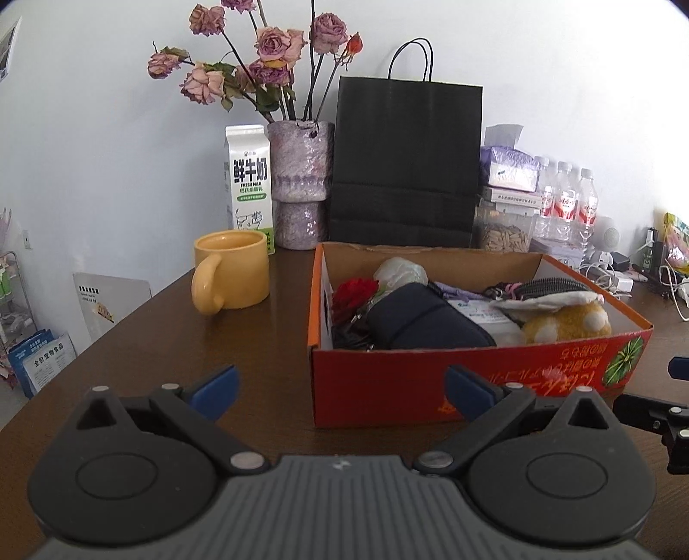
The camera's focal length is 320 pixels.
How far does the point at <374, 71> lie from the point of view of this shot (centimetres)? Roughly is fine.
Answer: ~54 cm
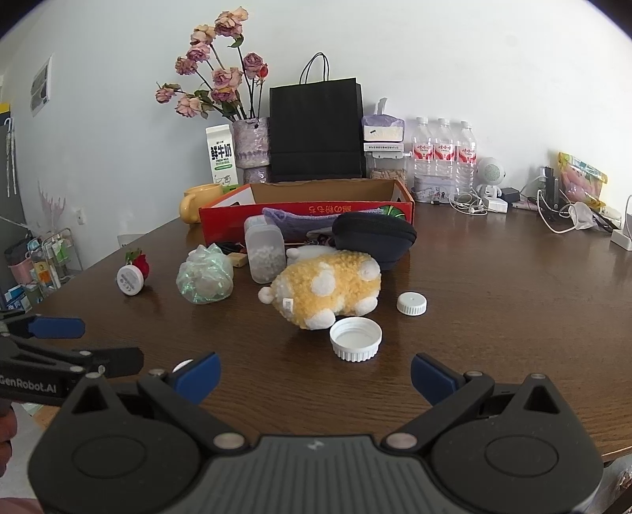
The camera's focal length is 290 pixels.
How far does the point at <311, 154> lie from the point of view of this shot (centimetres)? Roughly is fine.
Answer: ~73 cm
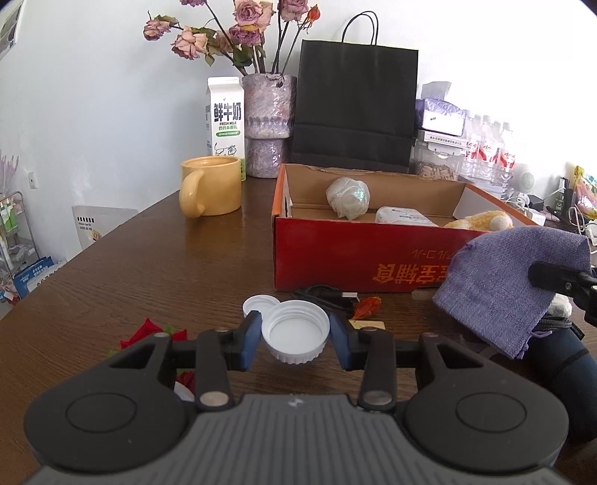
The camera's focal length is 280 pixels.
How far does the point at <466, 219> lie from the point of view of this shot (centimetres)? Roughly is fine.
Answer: ~28 cm
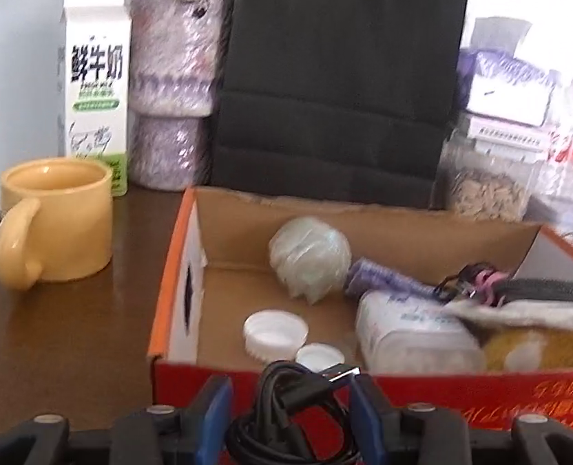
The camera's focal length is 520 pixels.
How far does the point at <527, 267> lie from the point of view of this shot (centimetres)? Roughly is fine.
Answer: ~45 cm
